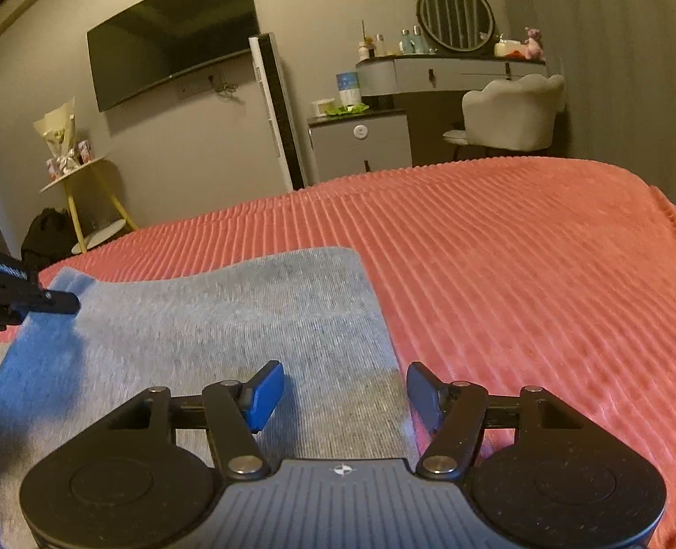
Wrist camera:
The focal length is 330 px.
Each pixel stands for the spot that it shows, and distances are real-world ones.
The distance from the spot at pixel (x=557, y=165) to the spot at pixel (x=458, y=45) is 1440 mm.
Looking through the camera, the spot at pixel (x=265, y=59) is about 1297 mm away.
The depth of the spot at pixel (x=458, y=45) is 1399 mm.
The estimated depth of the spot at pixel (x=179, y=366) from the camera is 166 mm.
